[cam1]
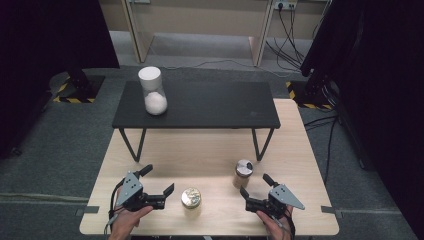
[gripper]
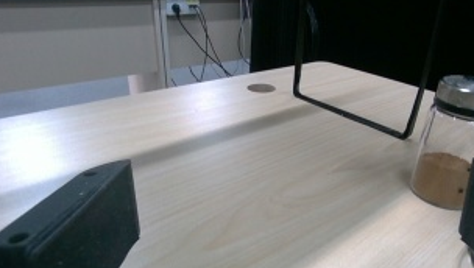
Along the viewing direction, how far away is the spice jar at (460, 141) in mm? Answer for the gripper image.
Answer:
260 mm
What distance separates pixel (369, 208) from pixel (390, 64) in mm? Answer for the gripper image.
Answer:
1066 mm
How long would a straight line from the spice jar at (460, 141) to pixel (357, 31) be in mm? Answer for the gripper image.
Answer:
1162 mm
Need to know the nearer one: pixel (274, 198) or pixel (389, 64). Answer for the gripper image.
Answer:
Pixel (274, 198)
